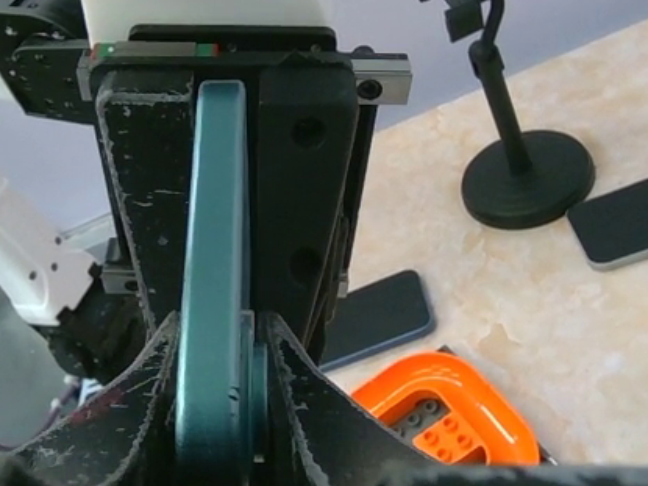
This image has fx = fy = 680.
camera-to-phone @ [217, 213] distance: 106 mm
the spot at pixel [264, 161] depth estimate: 148 mm
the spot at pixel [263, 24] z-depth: 153 mm
